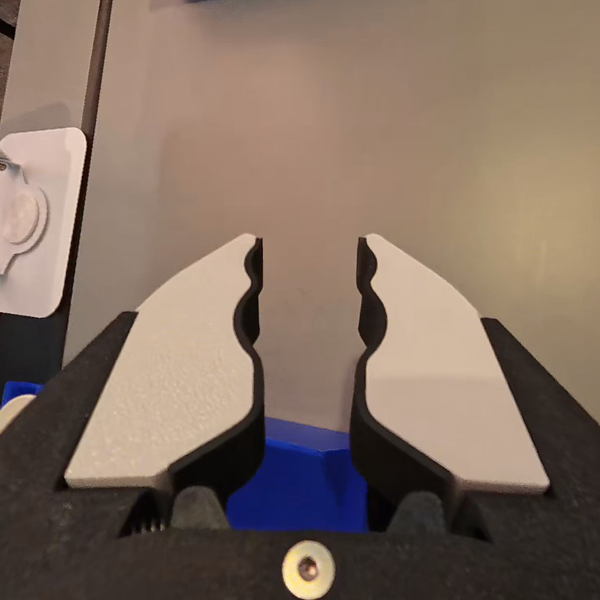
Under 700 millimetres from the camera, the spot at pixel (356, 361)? Yes.
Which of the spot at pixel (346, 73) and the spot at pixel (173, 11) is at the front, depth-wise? spot at pixel (346, 73)
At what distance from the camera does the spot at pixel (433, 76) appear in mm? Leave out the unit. 342
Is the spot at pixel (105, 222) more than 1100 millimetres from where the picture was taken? No.
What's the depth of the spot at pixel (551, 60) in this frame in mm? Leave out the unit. 306
